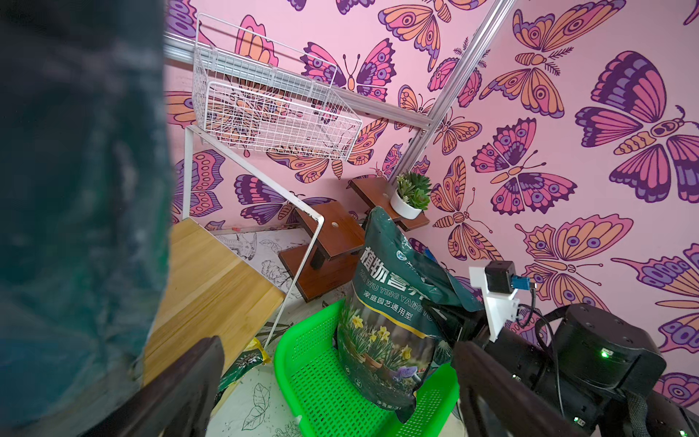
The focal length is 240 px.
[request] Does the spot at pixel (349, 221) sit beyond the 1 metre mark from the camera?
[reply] Nope.
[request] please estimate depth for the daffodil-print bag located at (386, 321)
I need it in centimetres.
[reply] 40 centimetres.
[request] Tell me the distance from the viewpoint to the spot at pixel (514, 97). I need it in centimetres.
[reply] 63 centimetres.
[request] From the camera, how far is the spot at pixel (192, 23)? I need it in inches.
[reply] 15 inches.
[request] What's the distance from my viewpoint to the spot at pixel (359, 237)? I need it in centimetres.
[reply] 60 centimetres.
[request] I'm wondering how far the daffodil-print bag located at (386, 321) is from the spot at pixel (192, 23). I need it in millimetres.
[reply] 537 millimetres.
